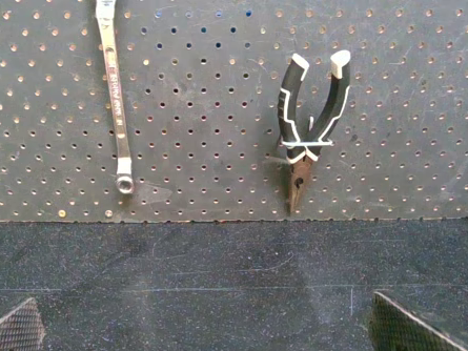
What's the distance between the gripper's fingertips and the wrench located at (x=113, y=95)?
The fingertips are 25.6 centimetres from the wrench located at (x=113, y=95).
